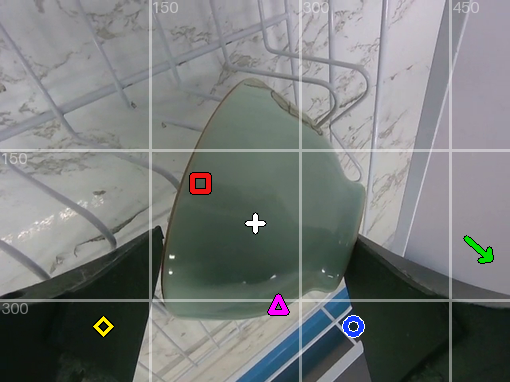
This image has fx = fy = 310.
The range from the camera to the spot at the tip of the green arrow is 17.0 inches.
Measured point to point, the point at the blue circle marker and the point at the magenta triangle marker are 23.6 inches apart.
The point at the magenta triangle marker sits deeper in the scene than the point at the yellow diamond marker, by 1.2 inches.
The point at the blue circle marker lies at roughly 25.2 inches from the camera.
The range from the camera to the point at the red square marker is 4.2 inches.
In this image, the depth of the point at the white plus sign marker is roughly 4.3 inches.
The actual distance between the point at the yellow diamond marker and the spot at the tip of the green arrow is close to 20.1 inches.
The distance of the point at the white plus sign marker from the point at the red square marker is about 0.9 inches.
